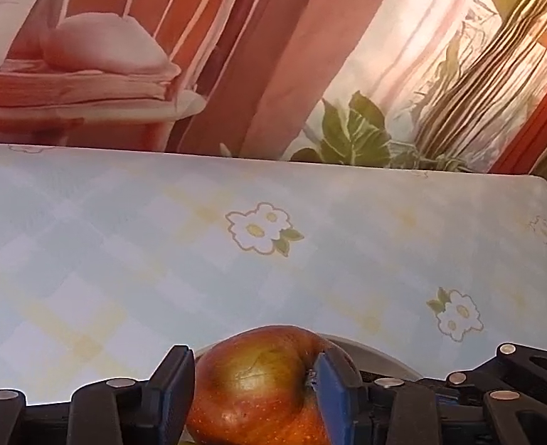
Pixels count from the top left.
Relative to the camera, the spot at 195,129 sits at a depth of 45 cm.
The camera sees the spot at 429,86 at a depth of 51 cm.
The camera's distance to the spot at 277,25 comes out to 39 cm.
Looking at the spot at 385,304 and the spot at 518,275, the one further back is the spot at 518,275.
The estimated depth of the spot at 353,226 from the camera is 34 cm.
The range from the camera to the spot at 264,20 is 38 cm.
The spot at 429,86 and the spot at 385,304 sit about 29 cm from each other.
